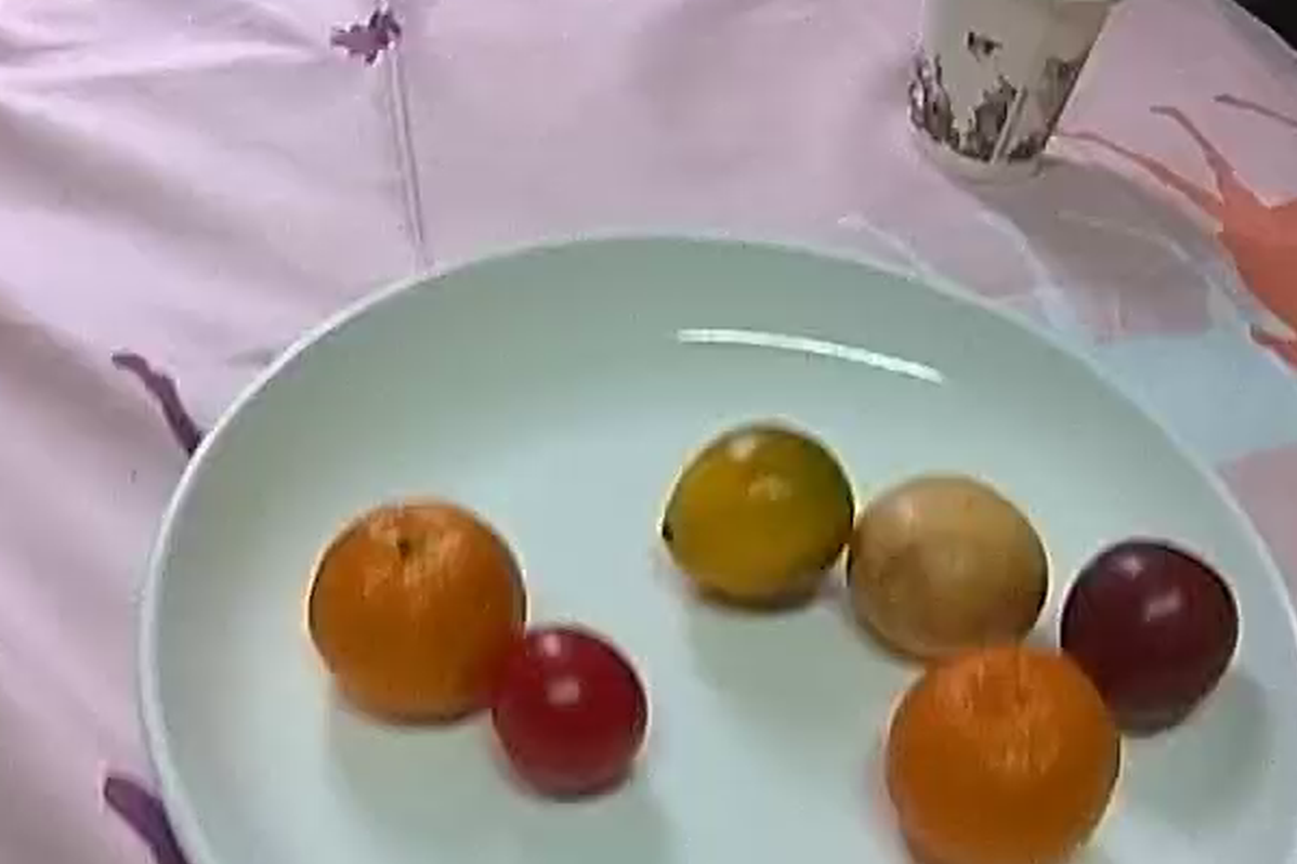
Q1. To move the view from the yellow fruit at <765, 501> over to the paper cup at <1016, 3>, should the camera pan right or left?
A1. right

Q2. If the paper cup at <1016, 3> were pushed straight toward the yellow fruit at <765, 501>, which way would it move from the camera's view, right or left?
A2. left

